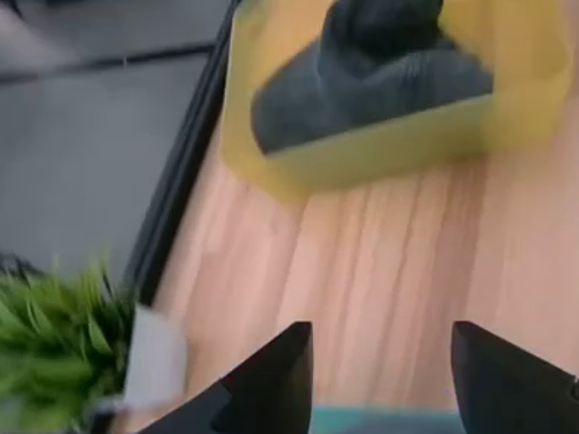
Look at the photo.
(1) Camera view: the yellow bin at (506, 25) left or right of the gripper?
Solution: Right.
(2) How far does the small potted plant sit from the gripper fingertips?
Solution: 25.8cm.
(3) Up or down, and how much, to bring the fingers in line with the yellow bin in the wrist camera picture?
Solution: Up: 10.8cm.
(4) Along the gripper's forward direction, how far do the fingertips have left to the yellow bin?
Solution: 34.3cm.
